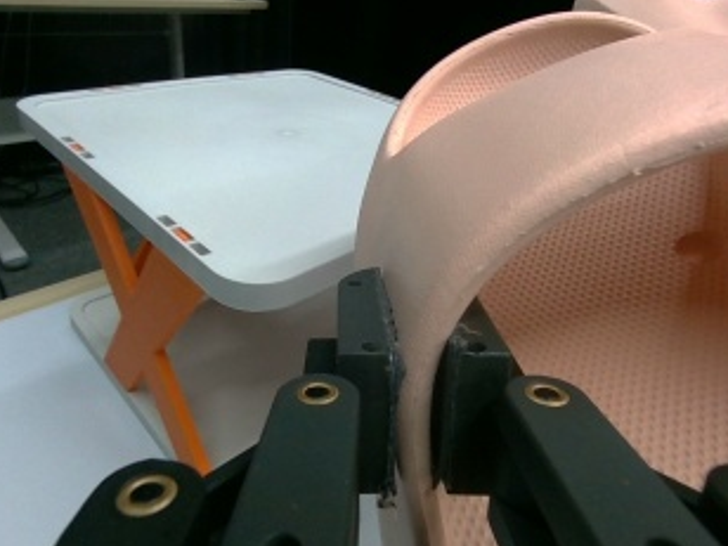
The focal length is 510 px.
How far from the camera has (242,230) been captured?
211 millimetres

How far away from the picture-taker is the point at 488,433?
7.6 cm

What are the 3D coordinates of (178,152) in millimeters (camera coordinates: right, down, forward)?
(-99, -64, 273)

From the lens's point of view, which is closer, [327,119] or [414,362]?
[414,362]

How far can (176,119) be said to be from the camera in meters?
0.319

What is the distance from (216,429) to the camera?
325 mm

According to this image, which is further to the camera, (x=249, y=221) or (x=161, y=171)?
(x=161, y=171)

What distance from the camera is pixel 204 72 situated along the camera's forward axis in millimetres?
2294

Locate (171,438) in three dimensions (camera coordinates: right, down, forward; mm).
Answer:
(-110, 95, 289)

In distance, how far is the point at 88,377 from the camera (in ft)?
1.173

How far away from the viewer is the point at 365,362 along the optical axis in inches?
2.89

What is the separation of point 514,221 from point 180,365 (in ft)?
1.117

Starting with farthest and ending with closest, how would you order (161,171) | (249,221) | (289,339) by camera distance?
(289,339) → (161,171) → (249,221)

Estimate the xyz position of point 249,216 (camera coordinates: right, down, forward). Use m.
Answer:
(-0.050, -0.025, 0.222)

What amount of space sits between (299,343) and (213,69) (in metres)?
2.241

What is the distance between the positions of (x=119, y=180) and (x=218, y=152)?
6.1cm

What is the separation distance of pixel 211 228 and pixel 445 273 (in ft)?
0.509

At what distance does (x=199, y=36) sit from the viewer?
2.190 meters

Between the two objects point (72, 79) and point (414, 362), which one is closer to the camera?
point (414, 362)

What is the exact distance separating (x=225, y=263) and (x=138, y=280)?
0.090 meters

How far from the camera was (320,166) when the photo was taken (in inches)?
11.02

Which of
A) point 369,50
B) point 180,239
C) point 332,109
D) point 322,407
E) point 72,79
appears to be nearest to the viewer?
point 322,407

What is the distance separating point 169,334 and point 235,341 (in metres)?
0.148
